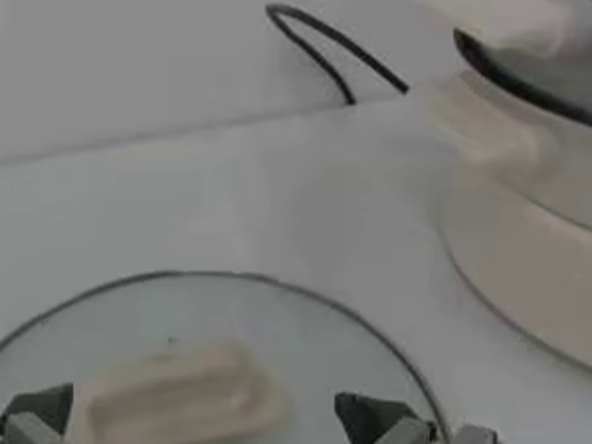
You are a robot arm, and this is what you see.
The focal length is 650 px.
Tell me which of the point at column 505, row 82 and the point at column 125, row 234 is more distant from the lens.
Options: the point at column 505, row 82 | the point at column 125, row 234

the point at column 125, row 234

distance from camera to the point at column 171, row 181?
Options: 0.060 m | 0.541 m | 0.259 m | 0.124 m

0.541 m

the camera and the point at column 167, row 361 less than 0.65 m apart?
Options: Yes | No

Yes

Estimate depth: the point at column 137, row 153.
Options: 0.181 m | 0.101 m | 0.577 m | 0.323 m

0.577 m

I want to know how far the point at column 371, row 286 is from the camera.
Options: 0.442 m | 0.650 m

0.442 m

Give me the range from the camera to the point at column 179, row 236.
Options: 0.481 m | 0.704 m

0.481 m

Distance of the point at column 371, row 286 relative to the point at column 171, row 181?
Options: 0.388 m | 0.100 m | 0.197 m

0.197 m

